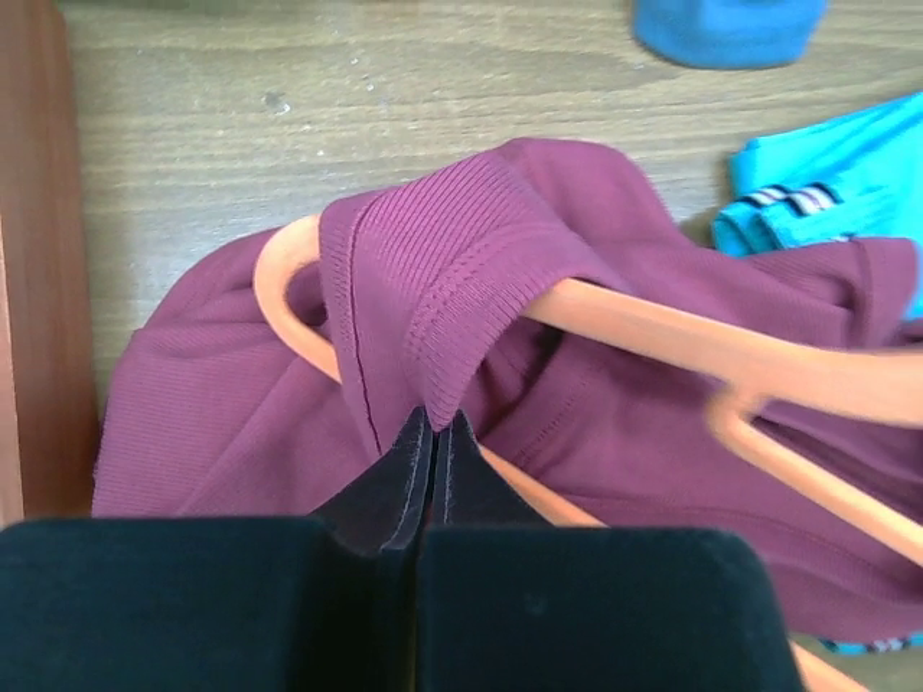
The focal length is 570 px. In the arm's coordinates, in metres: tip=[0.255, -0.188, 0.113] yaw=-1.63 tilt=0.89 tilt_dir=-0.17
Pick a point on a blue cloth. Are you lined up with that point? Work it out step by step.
Blue cloth: pixel (713, 35)
Spot straight below the gripper: (421, 398)
Gap right in the image ≈ 0.125 m
Gap up in the image ≈ 0.157 m
Image right, in the arm's axes = (cos(yaw), sin(yaw)) = (cos(-1.63), sin(-1.63)) = (-0.059, -0.998)
Image up, in the arm's axes = (-sin(yaw), cos(yaw)) = (0.998, -0.059)
Move = gap right × image right + gap up × image up = 0.125 × (-0.059, -0.998) + 0.157 × (0.998, -0.059) = (0.149, -0.134) m
Goal = tip + move = (0.255, -0.188) + (0.149, -0.134) = (0.404, -0.322) m
Distance to move = √(0.149² + (-0.134)²) = 0.200 m
Lined up (within 0.02 m)? 0.200 ≥ 0.02, so no
